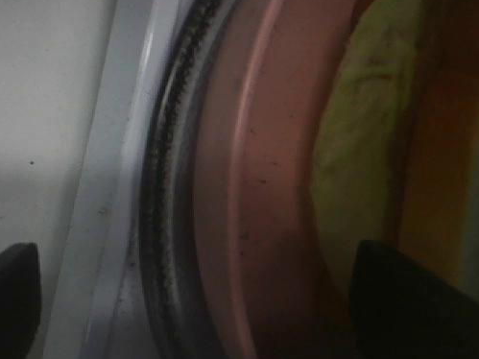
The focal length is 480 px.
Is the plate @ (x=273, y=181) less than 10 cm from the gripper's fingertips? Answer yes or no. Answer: yes
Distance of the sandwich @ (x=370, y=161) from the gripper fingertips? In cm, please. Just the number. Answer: 7.1
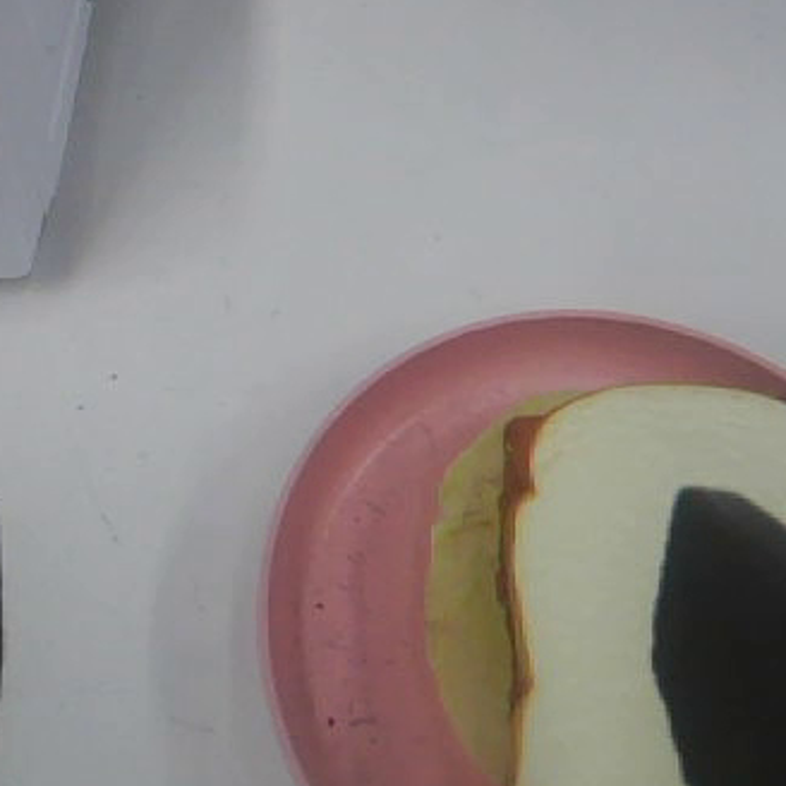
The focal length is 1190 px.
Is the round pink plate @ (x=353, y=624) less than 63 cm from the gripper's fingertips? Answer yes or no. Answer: yes
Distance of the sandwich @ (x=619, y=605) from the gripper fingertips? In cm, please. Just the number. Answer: 23.1
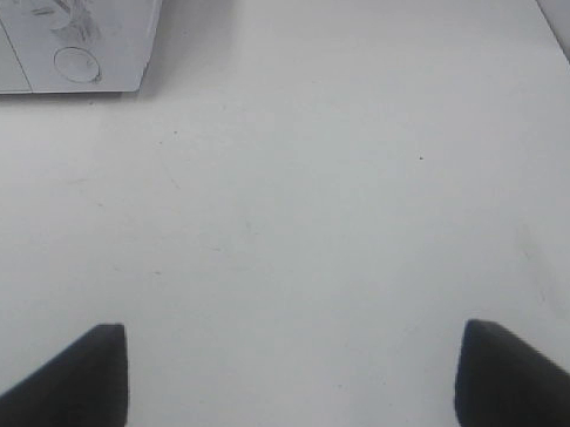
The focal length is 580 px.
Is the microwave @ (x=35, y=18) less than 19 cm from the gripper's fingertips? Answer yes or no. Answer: no
